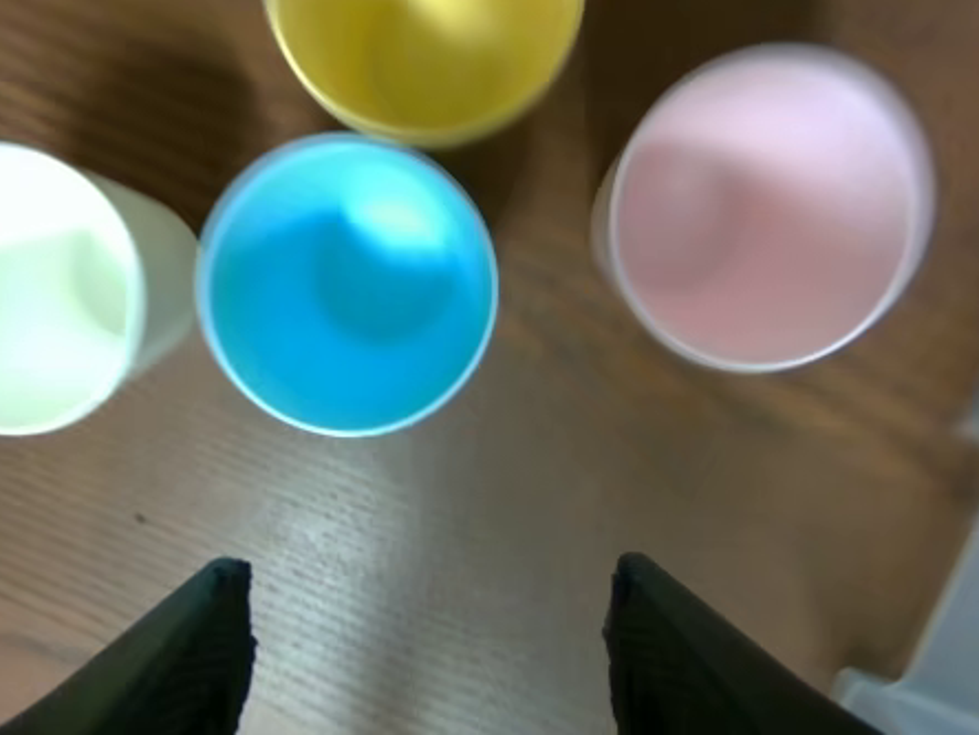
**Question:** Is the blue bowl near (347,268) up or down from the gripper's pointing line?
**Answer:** down

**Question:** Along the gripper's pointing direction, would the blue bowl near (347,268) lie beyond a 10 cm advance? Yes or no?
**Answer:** yes

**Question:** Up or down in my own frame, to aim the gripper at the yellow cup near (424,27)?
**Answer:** up

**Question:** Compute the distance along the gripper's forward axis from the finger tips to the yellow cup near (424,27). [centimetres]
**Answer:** about 20.4 cm

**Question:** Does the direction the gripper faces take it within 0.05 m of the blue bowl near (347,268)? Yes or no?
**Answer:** yes

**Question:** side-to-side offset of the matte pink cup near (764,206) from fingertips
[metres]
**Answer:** 0.118 m to the right

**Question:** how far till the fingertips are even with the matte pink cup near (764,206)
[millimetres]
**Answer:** about 163 mm

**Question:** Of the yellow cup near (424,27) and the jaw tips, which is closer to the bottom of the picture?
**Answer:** the jaw tips

